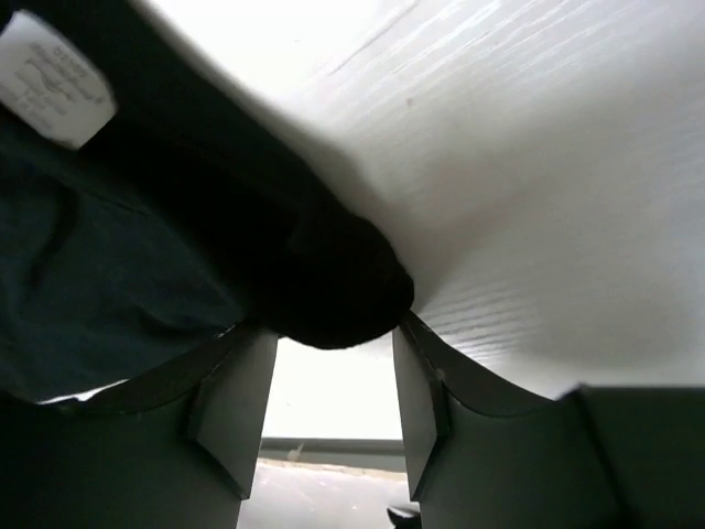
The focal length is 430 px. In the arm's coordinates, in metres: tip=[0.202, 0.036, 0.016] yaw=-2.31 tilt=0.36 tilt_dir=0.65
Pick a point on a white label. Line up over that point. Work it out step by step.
White label: pixel (55, 77)
Where the gripper would land: (334, 319)
Error right in the image ≈ -0.074 m
Error up in the image ≈ 0.073 m
Image right, in the arm's axes = (cos(yaw), sin(yaw)) = (cos(-2.31), sin(-2.31)) = (-0.674, -0.739)
Image up, in the arm's axes = (-sin(yaw), cos(yaw)) = (0.739, -0.674)
Move = error right × image right + error up × image up = -0.074 × (-0.674, -0.739) + 0.073 × (0.739, -0.674) = (0.104, 0.005) m
Goal = tip + move = (0.202, 0.036) + (0.104, 0.005) = (0.306, 0.041) m
Length of the move = √(0.104² + 0.005²) = 0.104 m
Lined up before moving (within 0.02 m)? 0.104 ≥ 0.02, so no
